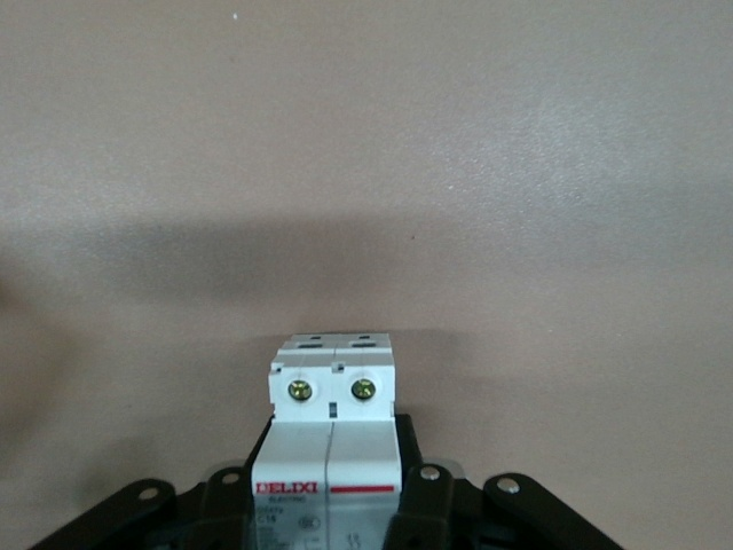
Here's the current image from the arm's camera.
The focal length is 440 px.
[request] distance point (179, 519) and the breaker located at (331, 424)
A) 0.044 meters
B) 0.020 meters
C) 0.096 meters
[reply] A) 0.044 meters
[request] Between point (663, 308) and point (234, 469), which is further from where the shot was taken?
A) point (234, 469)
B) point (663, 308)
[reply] B) point (663, 308)
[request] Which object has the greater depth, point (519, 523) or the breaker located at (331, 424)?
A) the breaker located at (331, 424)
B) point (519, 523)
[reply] A) the breaker located at (331, 424)
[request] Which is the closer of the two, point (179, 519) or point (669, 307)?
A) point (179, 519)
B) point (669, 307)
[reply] A) point (179, 519)
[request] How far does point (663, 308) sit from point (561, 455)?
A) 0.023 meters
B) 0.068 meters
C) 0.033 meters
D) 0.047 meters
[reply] B) 0.068 meters
